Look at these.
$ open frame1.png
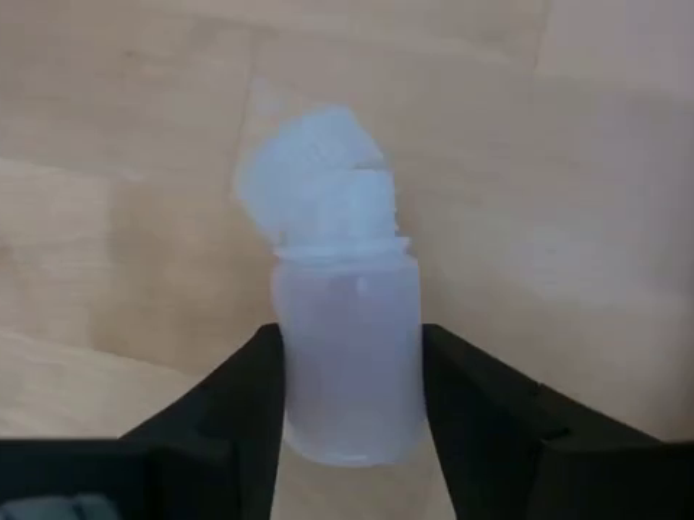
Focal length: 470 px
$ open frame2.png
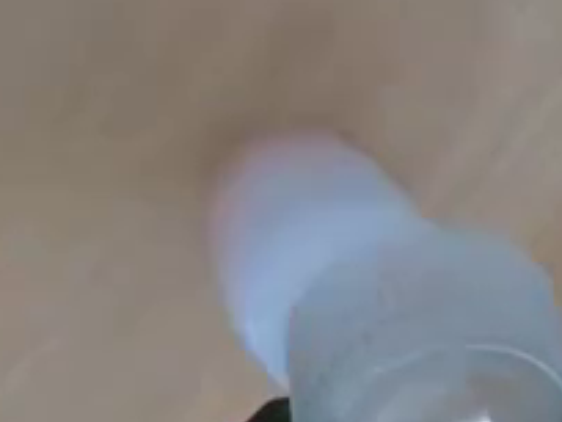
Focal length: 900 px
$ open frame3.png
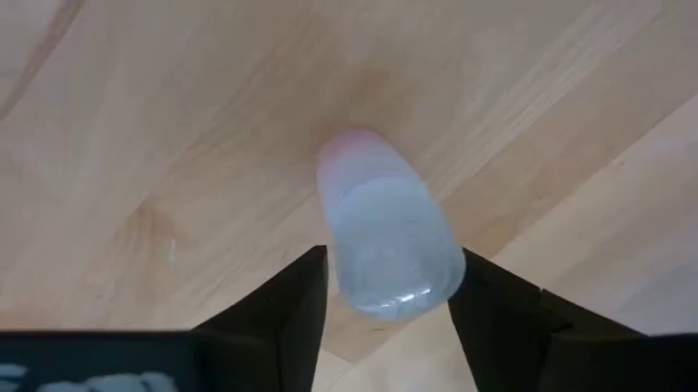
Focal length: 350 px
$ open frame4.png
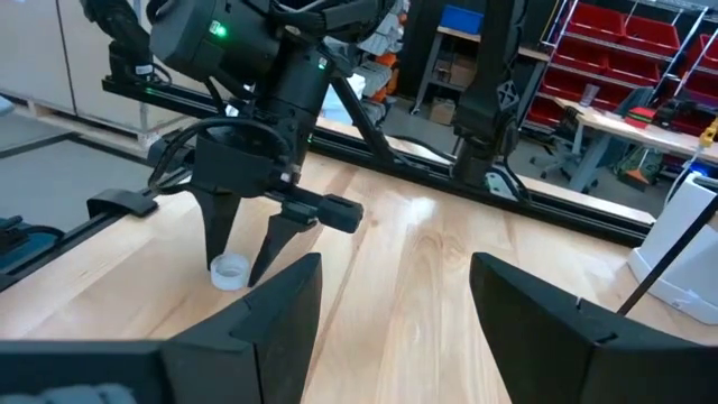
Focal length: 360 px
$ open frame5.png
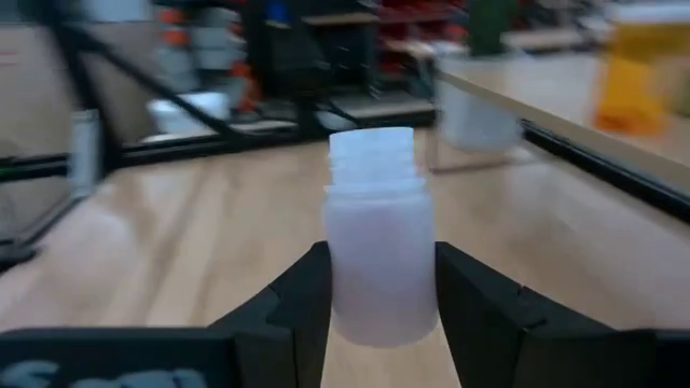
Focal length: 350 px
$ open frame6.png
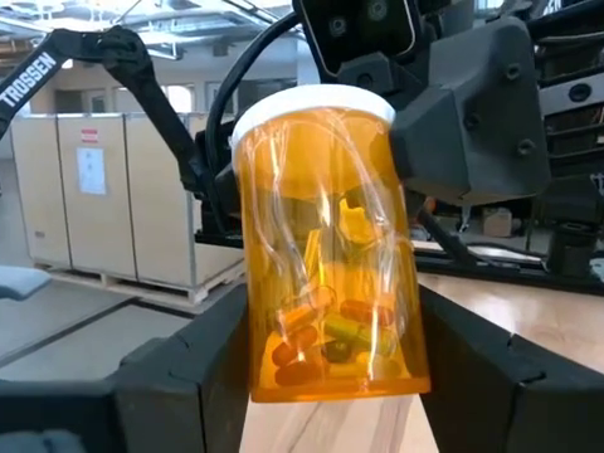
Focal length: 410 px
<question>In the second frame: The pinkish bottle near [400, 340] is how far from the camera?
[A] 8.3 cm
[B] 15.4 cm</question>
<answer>[A]</answer>
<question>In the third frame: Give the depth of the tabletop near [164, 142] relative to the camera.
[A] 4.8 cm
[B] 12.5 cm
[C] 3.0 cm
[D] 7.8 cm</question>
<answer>[B]</answer>
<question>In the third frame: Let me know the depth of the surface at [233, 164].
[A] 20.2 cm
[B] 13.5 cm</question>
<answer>[B]</answer>
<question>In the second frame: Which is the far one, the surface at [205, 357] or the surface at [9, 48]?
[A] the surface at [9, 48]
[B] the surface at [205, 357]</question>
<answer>[B]</answer>
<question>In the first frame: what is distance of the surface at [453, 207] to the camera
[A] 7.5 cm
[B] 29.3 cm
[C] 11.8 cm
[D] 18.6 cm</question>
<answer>[C]</answer>
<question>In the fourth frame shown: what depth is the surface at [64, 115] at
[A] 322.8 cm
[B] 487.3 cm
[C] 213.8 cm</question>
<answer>[C]</answer>
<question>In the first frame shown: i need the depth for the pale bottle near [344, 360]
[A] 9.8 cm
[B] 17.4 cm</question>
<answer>[A]</answer>
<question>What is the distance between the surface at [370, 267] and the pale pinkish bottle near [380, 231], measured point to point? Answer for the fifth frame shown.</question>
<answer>1.0 cm</answer>
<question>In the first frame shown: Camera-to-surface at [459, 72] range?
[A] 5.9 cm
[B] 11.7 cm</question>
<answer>[B]</answer>
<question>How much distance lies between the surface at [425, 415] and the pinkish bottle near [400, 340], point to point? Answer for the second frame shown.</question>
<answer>0.8 cm</answer>
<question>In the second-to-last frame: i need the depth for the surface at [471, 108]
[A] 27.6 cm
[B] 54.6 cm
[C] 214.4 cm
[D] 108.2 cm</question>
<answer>[B]</answer>
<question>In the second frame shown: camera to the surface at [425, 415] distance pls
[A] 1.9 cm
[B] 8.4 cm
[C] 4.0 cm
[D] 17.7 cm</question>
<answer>[B]</answer>
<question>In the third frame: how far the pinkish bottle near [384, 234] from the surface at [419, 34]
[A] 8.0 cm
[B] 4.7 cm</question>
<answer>[A]</answer>
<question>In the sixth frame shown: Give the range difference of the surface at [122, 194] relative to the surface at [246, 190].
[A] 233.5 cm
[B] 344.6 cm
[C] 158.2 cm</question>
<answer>[A]</answer>
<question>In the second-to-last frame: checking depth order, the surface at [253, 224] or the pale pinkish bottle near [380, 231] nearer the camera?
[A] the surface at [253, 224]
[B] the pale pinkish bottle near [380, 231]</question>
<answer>[B]</answer>
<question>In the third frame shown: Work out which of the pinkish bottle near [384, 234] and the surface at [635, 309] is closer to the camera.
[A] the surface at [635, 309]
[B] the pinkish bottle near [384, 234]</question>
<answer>[B]</answer>
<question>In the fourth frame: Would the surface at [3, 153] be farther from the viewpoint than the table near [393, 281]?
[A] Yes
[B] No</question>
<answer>[A]</answer>
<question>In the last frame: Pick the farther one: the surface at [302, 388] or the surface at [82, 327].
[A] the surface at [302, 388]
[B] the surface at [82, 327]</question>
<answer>[B]</answer>
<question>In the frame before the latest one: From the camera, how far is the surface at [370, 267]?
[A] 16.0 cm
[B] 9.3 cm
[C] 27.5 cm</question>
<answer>[B]</answer>
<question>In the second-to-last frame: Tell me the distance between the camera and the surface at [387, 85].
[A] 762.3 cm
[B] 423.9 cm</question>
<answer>[B]</answer>
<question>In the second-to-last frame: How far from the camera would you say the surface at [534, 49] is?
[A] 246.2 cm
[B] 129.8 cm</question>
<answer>[A]</answer>
